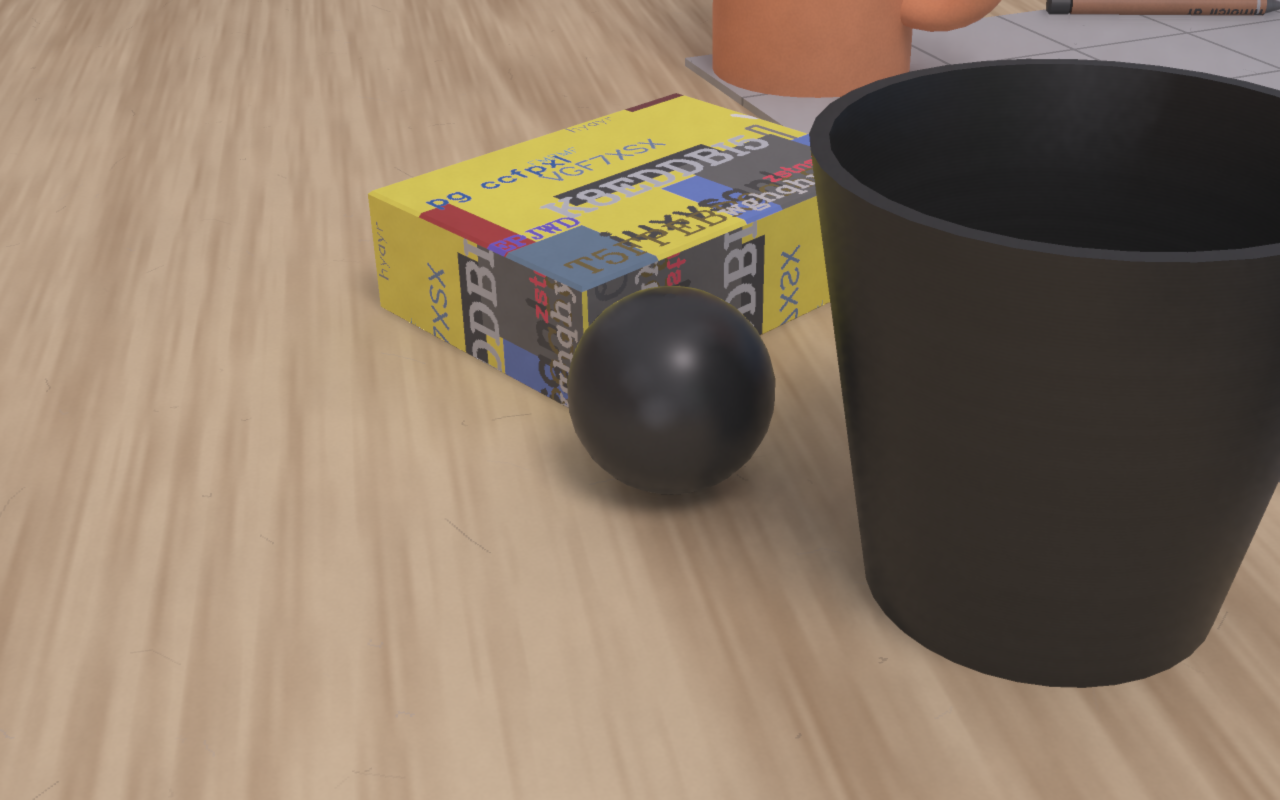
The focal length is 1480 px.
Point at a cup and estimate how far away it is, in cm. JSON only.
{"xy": [1055, 373], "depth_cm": 19.4}
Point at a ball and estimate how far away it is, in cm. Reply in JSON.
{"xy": [671, 390], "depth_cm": 25.5}
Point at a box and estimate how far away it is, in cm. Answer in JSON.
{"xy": [601, 232], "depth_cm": 31.2}
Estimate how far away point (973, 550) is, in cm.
21.9
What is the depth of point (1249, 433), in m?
0.20
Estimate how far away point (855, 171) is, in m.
0.24
